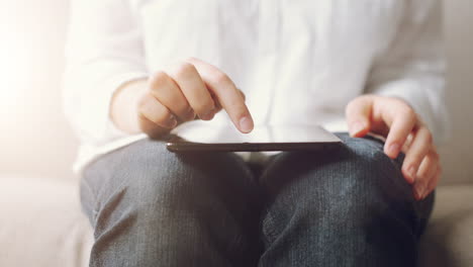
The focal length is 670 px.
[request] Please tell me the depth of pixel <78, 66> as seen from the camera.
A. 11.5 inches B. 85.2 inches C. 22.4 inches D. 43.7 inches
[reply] D
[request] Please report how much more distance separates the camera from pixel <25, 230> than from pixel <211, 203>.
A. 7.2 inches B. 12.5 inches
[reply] A
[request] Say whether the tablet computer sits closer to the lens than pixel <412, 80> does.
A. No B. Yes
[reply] B
